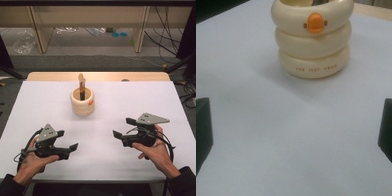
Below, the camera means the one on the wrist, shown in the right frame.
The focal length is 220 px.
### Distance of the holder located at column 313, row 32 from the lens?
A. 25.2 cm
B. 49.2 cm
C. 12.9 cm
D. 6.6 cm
A.

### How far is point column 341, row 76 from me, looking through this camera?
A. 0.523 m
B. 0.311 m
B.

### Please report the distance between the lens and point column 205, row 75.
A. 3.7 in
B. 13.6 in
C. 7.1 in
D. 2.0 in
B.

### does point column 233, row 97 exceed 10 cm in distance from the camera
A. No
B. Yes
B.

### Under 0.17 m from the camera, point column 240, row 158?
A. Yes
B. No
B.

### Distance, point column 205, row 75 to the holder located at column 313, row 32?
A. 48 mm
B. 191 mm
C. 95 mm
B.

